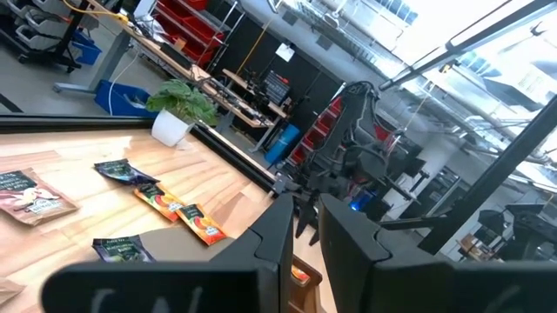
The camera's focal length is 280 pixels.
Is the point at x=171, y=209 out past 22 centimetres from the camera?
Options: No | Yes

Yes

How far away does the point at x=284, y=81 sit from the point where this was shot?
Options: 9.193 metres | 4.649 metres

4.649 metres

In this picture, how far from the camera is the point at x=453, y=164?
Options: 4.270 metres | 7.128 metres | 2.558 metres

4.270 metres

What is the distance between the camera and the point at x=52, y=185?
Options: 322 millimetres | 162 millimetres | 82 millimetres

322 millimetres

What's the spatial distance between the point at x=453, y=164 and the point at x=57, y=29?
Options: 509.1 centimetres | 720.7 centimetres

509.1 centimetres

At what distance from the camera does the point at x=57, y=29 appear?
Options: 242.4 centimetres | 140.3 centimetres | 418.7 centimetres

242.4 centimetres

